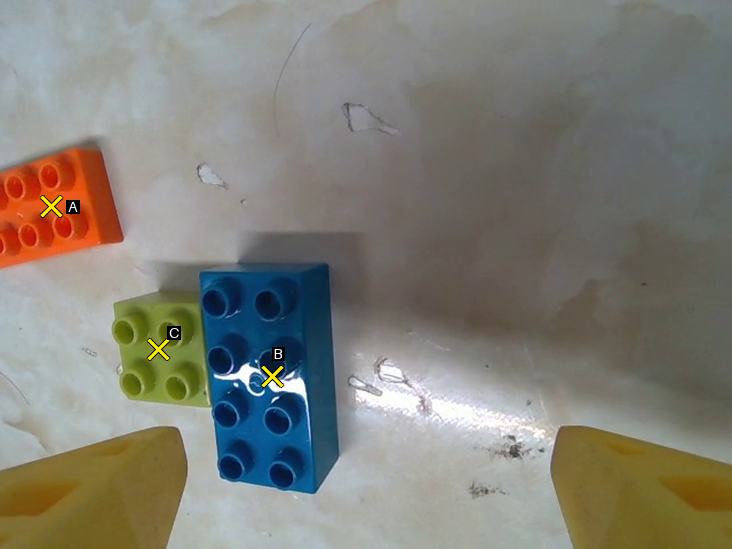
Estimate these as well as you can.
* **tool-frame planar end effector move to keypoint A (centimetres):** left: 10.5, up: 3.0
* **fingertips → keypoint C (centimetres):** 7.5
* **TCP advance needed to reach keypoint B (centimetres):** 2.7
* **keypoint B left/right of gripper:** left
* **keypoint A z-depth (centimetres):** 14.8
